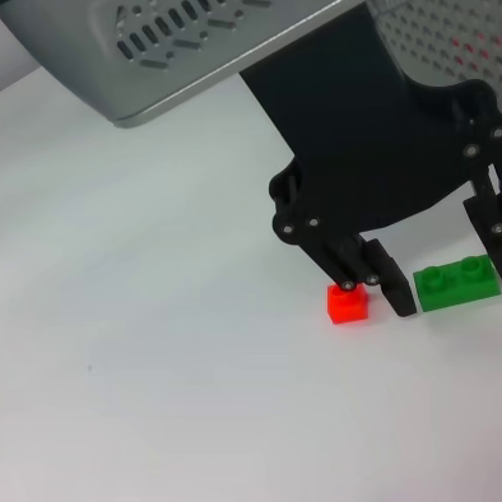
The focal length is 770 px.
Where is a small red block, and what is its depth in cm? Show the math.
Location: (345, 303)
Opposite edges: (326, 304), (367, 304)
Size in the image = 367 − 326 = 41 px
Real size ≈ 1.7 cm
Distance from the camera = focal length × real size ÷ size in the image = 770 × 1.7 ÷ 41 = 31.9 cm
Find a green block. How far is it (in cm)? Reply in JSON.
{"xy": [456, 282], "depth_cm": 32.1}
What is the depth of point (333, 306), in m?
0.337
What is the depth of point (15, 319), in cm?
45.6
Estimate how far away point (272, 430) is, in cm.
31.8
